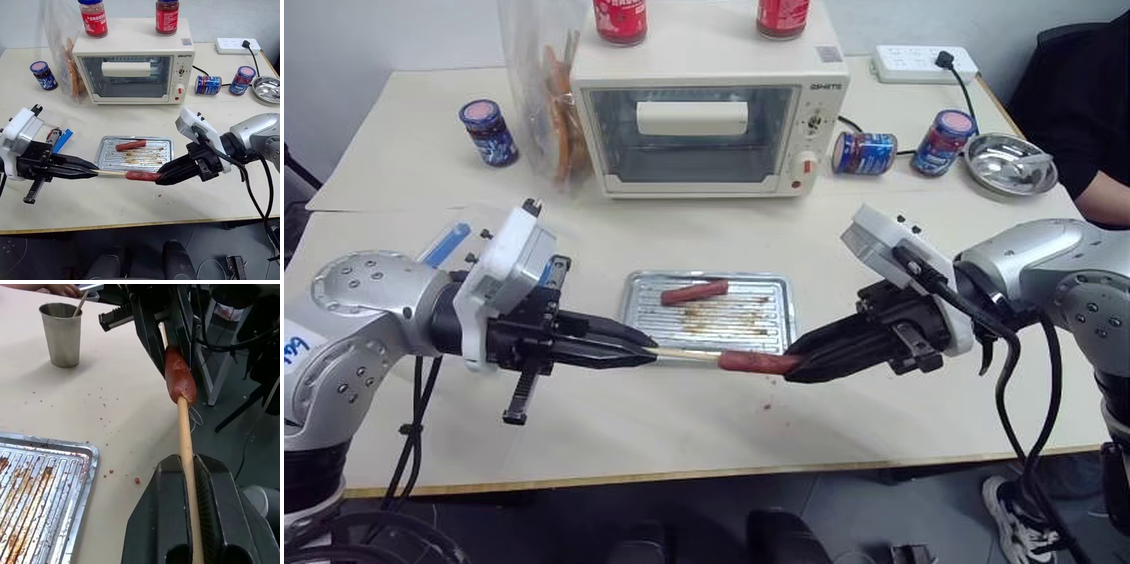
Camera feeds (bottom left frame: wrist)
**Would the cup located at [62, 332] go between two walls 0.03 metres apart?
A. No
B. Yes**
A

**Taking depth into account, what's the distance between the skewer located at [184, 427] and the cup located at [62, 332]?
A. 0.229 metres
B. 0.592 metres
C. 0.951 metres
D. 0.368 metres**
D

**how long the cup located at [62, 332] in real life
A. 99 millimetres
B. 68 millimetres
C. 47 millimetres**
A

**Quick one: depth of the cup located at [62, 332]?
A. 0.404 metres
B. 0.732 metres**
A

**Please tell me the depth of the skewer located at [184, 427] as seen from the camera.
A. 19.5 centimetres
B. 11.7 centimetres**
B

